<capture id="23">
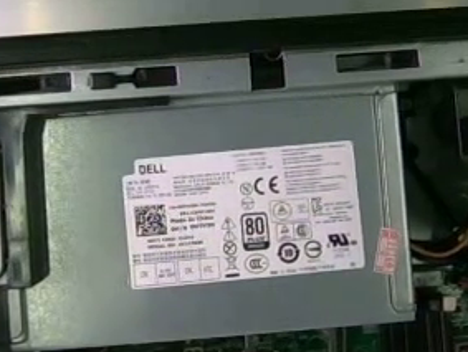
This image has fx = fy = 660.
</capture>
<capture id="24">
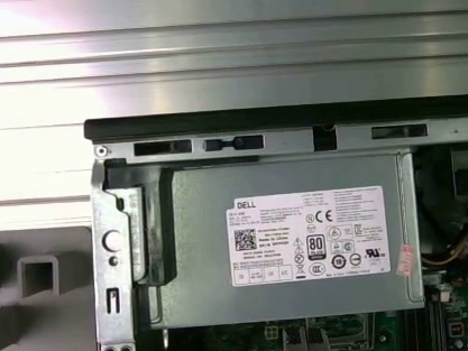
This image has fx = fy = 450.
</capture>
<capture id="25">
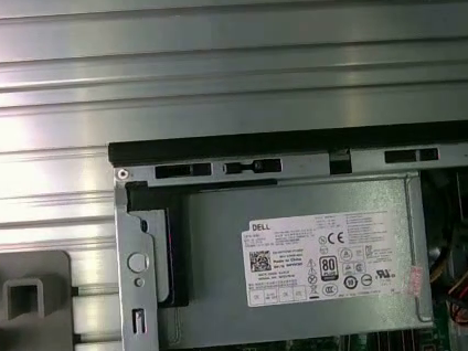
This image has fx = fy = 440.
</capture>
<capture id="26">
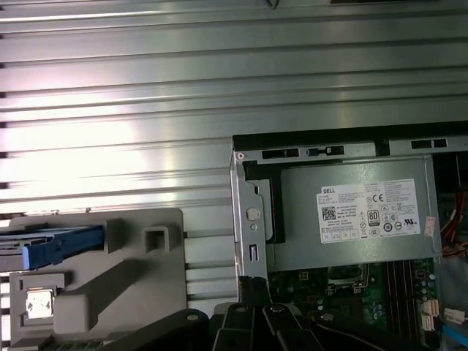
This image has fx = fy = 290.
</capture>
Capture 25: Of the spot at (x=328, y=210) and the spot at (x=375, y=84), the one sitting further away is the spot at (x=375, y=84).
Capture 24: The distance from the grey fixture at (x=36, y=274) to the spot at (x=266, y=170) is 9.0 inches.
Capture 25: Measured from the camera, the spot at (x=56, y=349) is 13.4 inches away.
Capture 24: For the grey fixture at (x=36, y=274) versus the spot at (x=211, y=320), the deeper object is the grey fixture at (x=36, y=274).
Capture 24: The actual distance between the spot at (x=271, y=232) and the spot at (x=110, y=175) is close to 3.1 inches.
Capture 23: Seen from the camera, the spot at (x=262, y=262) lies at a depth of 8.6 inches.
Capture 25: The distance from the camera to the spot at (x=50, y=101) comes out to 14.6 inches.
